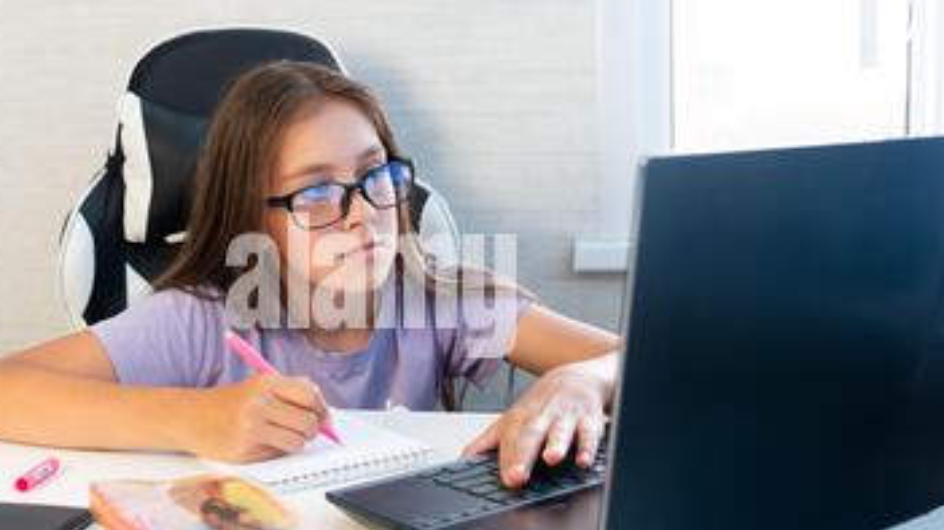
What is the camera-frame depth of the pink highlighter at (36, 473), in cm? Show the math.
Edge pixels: (15, 489), (59, 461)
True span across the line of sight ≈ 4.5 cm
Span in the image = sqrt((59 - 15)^2 + (489 - 461)^2) = 52 px
Focal length ≈ 1200 px
Depth = focal length * true span / span in the image = 1200 * 4.5 / 52 = 103.8 cm
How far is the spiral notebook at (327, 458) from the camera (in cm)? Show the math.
Edge pixels: (222, 469), (430, 448)
True span across the line of sight ≈ 17.9 cm
Span in the image = sqrt((430 - 222)^2 + (469 - 448)^2) = 209 px
Depth = focal length * true span / span in the image = 1200 * 17.9 / 209 = 102.8 cm
